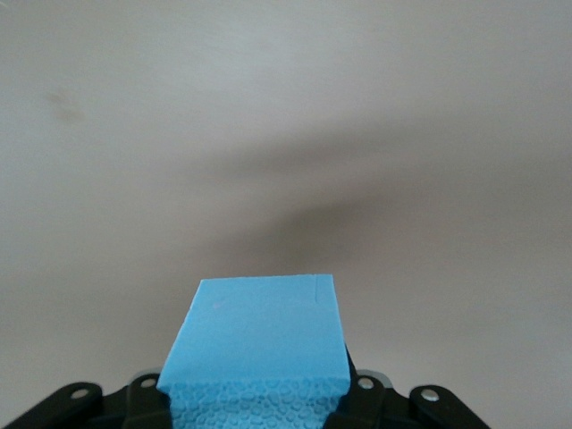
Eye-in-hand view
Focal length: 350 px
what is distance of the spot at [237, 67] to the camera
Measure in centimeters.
32.4 centimeters
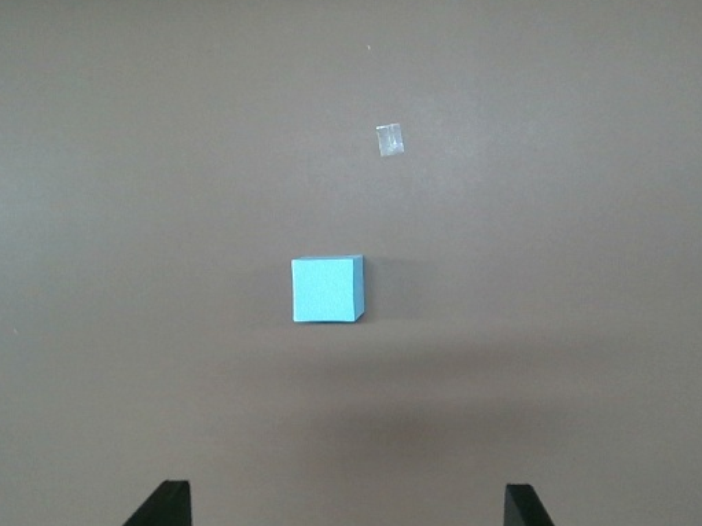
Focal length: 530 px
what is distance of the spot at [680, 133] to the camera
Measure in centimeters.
49.8 centimeters
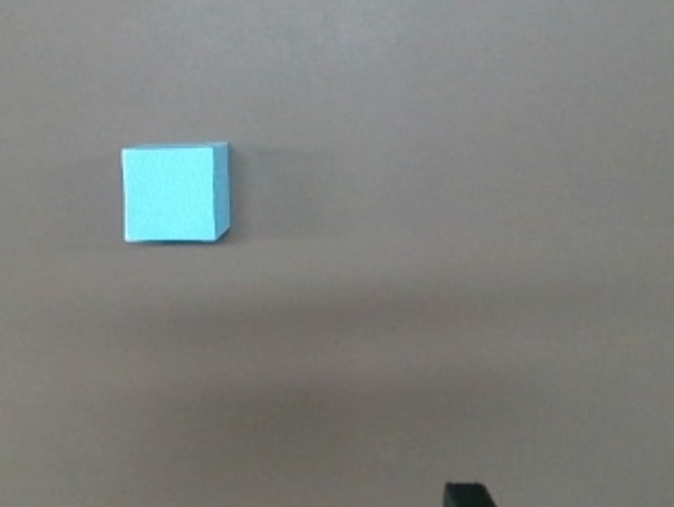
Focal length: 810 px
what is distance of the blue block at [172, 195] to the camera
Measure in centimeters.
49.5 centimeters
